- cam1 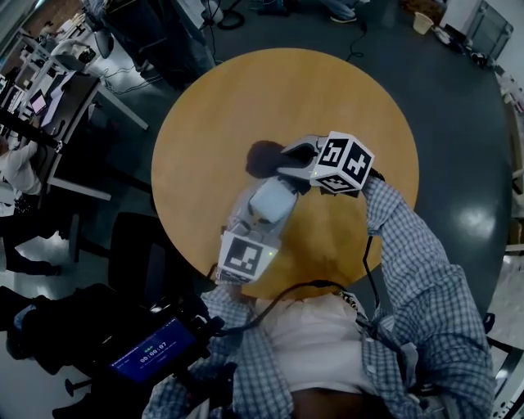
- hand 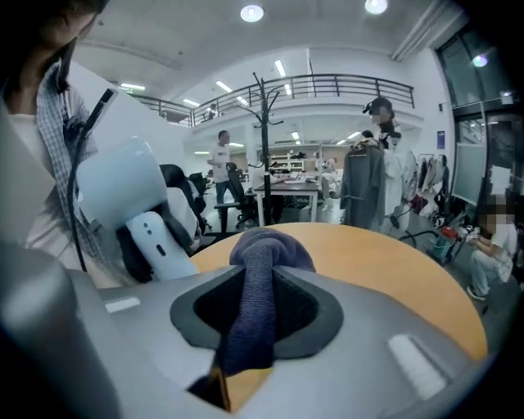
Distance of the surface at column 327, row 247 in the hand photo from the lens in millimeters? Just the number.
404
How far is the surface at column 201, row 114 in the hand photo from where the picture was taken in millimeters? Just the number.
3223
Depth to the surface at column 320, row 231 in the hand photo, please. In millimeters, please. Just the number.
506
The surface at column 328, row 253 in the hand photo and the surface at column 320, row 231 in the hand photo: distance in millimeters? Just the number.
142
